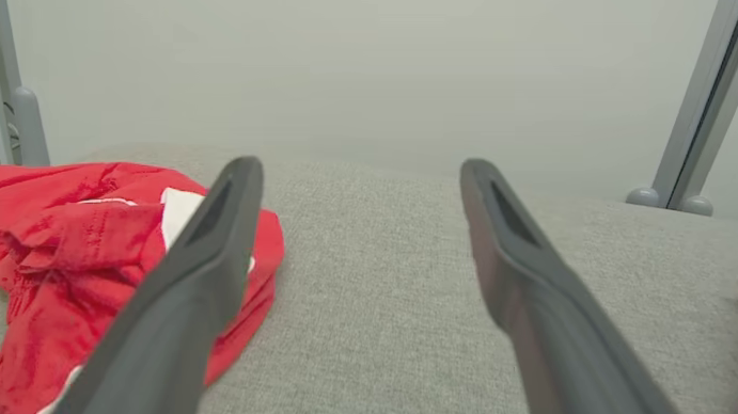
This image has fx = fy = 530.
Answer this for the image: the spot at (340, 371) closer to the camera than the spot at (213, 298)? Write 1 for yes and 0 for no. 0
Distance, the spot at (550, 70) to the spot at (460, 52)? 117 millimeters
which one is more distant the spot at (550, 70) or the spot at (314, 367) the spot at (550, 70)
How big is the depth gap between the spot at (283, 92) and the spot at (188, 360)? 671 millimeters
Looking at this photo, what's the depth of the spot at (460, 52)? 664 millimeters
